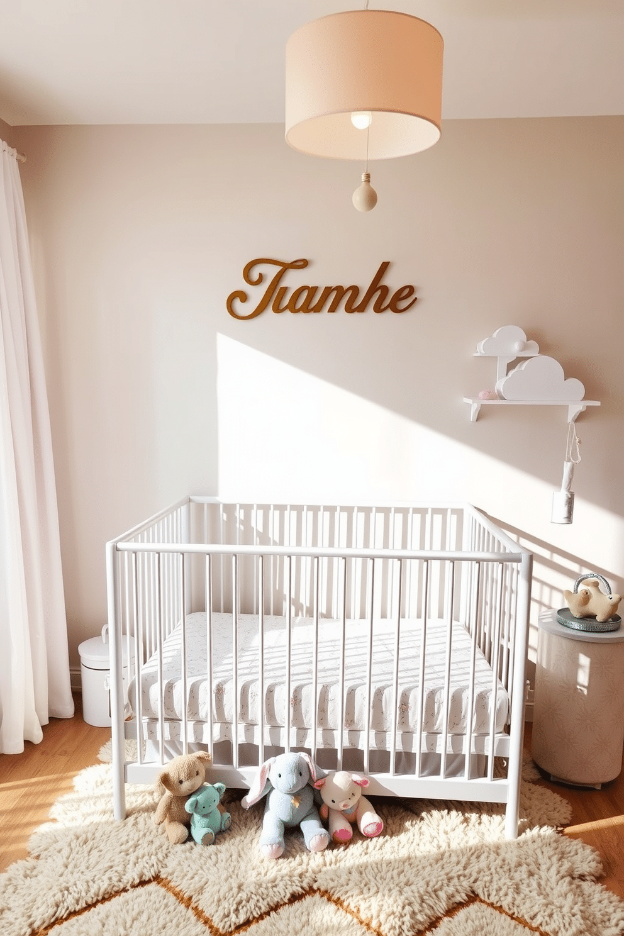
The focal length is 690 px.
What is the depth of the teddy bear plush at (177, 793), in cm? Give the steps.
Edge pixels: (201, 750), (171, 842)
Actual size ~ 28.4 cm
Size in the image = sqrt((201 - 171)**2 + (842 - 750)**2) = 97 px
Distance = focal length * actual size / size in the image = 690 * 28.4 / 97 = 202.0 cm
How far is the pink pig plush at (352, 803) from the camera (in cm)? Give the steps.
Edge pixels: (328, 774), (349, 840)
Actual size ~ 20.7 cm
Size in the image = sqrt((349 - 328)**2 + (840 - 774)**2) = 69 px
Distance = focal length * actual size / size in the image = 690 * 20.7 / 69 = 207.0 cm
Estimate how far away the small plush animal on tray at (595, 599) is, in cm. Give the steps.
Edge pixels: (564, 597), (621, 597)
Actual size ~ 19.5 cm
Size in the image = 621 - 564 = 57 px
Distance = focal length * actual size / size in the image = 690 * 19.5 / 57 = 236.1 cm
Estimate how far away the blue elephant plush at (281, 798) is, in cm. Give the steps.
Edge pixels: (291, 752), (312, 851)
Actual size ~ 29.7 cm
Size in the image = sqrt((312 - 291)**2 + (851 - 752)**2) = 101 px
Distance = focal length * actual size / size in the image = 690 * 29.7 / 101 = 202.9 cm
